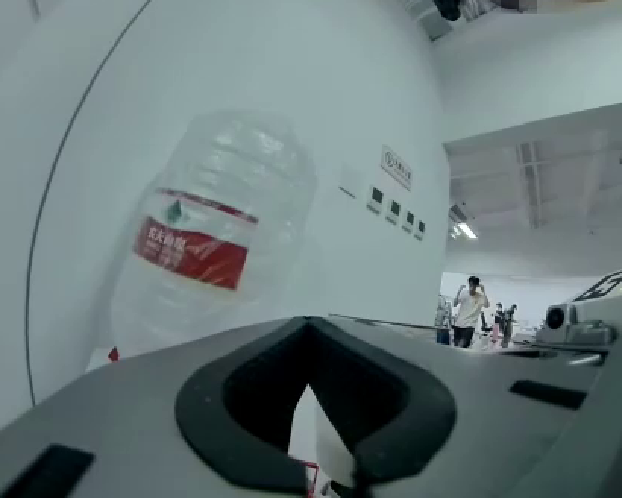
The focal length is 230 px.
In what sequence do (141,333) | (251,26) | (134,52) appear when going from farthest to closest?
(251,26), (134,52), (141,333)

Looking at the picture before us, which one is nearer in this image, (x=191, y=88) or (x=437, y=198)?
(x=191, y=88)

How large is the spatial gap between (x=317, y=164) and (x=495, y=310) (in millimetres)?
7255

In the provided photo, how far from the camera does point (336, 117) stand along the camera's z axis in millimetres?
702

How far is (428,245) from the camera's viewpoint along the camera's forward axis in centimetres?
115.8

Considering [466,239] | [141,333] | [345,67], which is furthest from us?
[466,239]

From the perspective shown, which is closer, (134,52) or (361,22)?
(134,52)

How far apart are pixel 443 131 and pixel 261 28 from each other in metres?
1.38

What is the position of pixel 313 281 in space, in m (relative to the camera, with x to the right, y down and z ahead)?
(0.007, 0.097, 0.685)

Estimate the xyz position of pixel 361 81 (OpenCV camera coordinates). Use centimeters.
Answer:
(22.0, -69.2, 78.6)

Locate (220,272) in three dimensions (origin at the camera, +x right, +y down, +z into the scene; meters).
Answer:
(-0.110, 0.031, 0.271)

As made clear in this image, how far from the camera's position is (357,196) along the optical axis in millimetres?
785

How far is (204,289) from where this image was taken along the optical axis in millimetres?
263

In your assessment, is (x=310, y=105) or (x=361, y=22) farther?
(x=361, y=22)

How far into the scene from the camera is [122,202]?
360 millimetres

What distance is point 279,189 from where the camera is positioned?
0.31 meters

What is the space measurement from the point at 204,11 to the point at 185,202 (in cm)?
59.6

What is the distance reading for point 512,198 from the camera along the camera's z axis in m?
3.45

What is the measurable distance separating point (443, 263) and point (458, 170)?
9.126 feet

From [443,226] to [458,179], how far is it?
2971mm

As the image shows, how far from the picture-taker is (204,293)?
0.26 m

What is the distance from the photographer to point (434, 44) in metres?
1.47

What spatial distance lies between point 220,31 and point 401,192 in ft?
2.99
